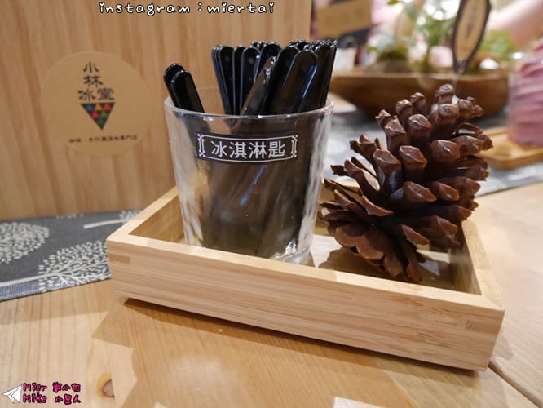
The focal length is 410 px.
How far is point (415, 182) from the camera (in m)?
0.172
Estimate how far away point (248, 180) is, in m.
0.201
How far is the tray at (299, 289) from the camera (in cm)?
24.0
